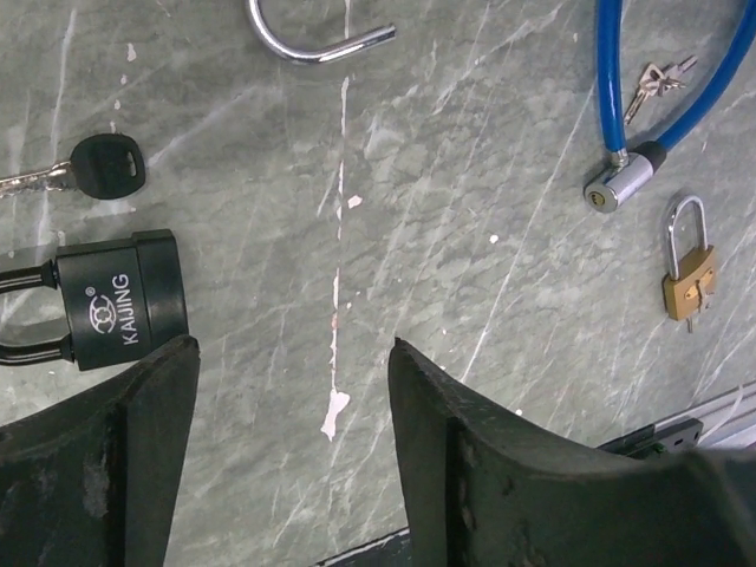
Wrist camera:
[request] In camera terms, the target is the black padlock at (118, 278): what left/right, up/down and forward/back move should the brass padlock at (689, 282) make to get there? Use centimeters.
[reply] 40.6 cm to the left; 0.0 cm up; 23.1 cm back
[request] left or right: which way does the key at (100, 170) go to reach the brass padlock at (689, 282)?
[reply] right
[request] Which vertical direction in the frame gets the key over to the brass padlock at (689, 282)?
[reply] down
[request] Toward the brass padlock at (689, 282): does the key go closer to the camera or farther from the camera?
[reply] farther
